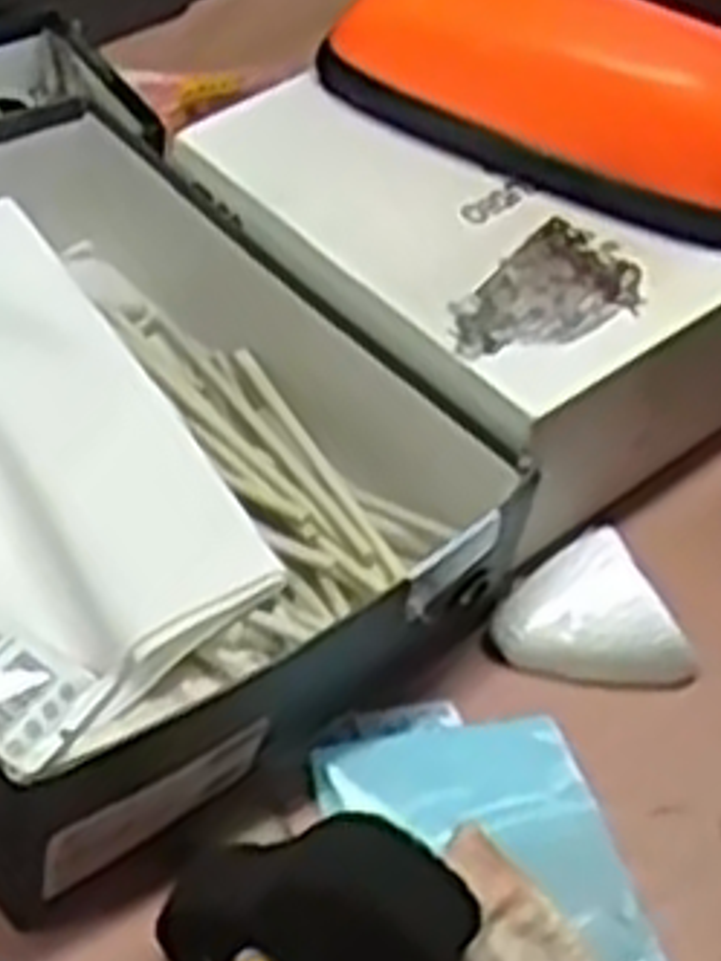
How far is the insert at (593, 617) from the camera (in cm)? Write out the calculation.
Opposite edges: (488, 637), (688, 638)
True size ≈ 8.5 cm
Apparent size = √((688 - 488)² + (638 - 637)²) = 200 px
Focal length ≈ 1880 px
Depth = focal length · true size / apparent size = 1880 · 8.5 / 200 = 79.9 cm
